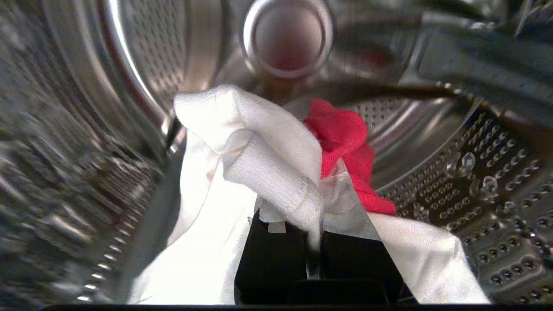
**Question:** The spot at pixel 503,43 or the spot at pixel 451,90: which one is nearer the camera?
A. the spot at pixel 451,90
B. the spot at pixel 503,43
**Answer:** B. the spot at pixel 503,43

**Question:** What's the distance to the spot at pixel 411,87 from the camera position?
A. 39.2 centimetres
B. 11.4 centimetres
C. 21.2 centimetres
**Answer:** A. 39.2 centimetres

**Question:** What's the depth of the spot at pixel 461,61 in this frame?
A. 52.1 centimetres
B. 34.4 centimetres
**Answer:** B. 34.4 centimetres

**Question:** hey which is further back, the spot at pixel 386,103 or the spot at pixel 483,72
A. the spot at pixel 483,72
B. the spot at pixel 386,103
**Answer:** B. the spot at pixel 386,103

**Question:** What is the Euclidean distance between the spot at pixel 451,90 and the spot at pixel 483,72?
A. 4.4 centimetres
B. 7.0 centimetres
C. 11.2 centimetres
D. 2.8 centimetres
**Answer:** A. 4.4 centimetres

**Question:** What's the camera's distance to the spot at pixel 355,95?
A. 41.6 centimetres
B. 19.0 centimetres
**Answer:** A. 41.6 centimetres

